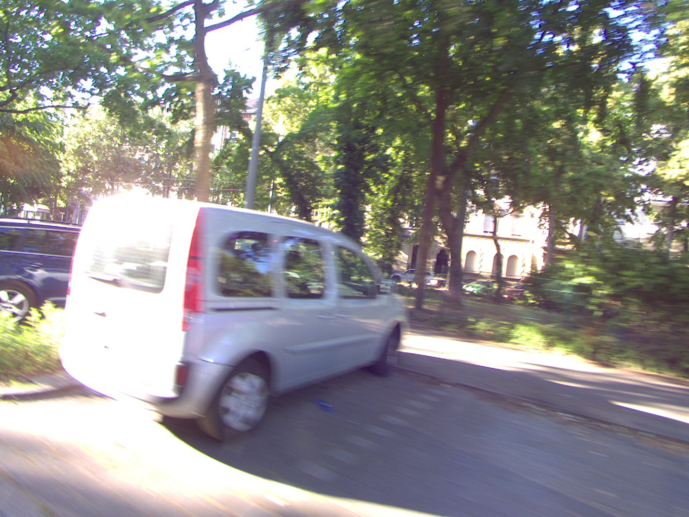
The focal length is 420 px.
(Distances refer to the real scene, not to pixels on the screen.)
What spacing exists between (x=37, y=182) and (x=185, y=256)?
99.4ft

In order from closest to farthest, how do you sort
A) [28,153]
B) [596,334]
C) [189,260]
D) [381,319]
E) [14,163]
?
[189,260]
[381,319]
[596,334]
[14,163]
[28,153]

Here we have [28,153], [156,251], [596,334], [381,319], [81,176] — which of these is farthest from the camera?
[81,176]

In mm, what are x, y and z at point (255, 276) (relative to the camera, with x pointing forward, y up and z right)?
(3639, -150, -769)

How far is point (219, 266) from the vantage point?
3.01 meters

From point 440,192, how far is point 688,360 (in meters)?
6.14

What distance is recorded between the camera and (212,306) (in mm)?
2947

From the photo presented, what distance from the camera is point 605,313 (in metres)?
8.81

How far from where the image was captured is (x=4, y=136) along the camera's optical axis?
26150 mm

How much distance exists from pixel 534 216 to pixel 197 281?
36380 millimetres

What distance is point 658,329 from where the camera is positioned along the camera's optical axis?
8.02 m

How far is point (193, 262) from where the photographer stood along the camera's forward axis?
2.89 meters

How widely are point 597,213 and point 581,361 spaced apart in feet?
87.4

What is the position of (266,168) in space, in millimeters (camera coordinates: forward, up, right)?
(16203, 3282, -2971)

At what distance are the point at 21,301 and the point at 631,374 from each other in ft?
31.2

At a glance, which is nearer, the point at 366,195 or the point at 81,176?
the point at 366,195

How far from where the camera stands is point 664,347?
7.50 meters

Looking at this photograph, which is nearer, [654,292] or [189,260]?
[189,260]

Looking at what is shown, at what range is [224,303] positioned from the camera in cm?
305

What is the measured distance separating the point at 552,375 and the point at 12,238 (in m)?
7.93

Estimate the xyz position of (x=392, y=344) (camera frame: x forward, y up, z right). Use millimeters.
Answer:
(5367, -1055, 608)

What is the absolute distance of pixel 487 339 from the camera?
28.8 feet
